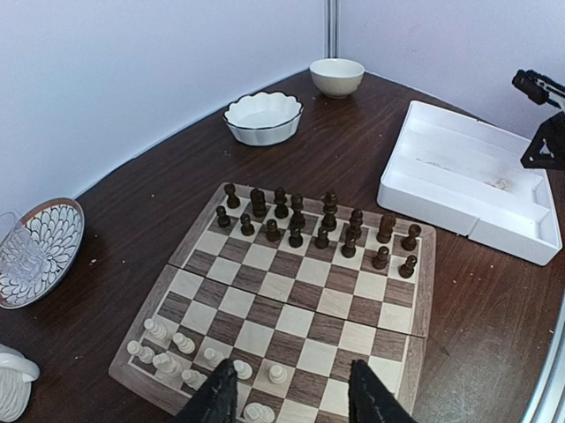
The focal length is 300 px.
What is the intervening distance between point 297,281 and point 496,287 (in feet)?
0.806

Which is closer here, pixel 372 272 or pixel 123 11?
pixel 372 272

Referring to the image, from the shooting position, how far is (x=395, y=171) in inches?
17.01

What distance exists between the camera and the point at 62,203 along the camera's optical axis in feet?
1.303

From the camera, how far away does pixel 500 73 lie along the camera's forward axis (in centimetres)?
49.7

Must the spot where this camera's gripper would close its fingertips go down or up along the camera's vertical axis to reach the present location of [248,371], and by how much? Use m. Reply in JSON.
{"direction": "down", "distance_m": 0.081}

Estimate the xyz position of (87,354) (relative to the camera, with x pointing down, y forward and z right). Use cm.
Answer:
(15.9, 27.0, -24.0)

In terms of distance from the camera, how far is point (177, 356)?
251 millimetres

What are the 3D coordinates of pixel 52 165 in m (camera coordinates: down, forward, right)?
(-0.099, 0.411, -0.429)

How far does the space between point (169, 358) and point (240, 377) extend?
64mm

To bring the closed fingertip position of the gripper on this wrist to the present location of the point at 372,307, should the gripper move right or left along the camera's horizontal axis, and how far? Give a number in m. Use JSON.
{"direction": "right", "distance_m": 0.078}

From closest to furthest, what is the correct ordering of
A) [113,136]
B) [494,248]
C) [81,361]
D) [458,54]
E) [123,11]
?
[81,361] < [494,248] < [123,11] < [113,136] < [458,54]

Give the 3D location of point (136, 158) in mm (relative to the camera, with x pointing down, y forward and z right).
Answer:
(-120, 512, -297)

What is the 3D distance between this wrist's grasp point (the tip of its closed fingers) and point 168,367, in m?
0.185

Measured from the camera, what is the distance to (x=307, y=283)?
0.976 ft

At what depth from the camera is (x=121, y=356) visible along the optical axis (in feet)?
0.817

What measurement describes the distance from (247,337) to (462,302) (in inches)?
9.39

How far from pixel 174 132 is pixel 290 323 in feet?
1.612

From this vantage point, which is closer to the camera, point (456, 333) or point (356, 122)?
point (456, 333)

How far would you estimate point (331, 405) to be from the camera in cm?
21.8

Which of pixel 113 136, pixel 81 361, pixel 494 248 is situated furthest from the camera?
pixel 113 136

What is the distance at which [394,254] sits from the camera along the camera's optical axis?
12.32 inches

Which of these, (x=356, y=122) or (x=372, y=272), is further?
(x=356, y=122)

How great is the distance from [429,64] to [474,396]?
0.714 m

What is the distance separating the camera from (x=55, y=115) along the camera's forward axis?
376 mm

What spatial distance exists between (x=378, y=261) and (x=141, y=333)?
0.257 meters

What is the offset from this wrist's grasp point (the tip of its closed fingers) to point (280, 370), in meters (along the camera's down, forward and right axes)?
(0.075, 0.139, -0.010)
